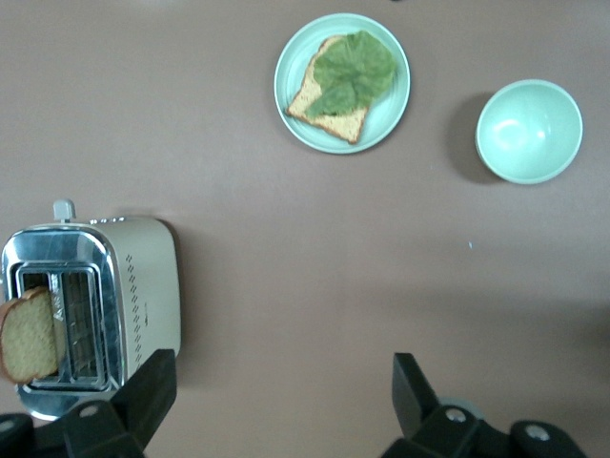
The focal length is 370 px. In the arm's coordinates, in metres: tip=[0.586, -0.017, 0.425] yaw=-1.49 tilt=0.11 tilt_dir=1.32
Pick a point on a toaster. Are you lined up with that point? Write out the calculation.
Toaster: pixel (109, 269)
Spot straight below the gripper: (329, 257)
Error right in the picture ≈ -0.255 m
Error up in the picture ≈ 0.008 m, after correcting for the viewing angle (in raw pixels, the point is below the landing spot)
Picture right, in the arm's axes = (cos(yaw), sin(yaw)) = (cos(-1.49), sin(-1.49)) = (0.081, -0.997)
Picture up, in the arm's axes = (-sin(yaw), cos(yaw)) = (0.997, 0.081)
Move = error right * picture right + error up * picture up = -0.255 * (0.081, -0.997) + 0.008 * (0.997, 0.081) = (-0.013, 0.255) m
Target = tip + move = (0.586, -0.017) + (-0.013, 0.255) = (0.573, 0.238) m
Length of the move = sqrt((-0.013)^2 + 0.255^2) = 0.255 m
Lined up (within 0.02 m)? 0.255 >= 0.02, so no
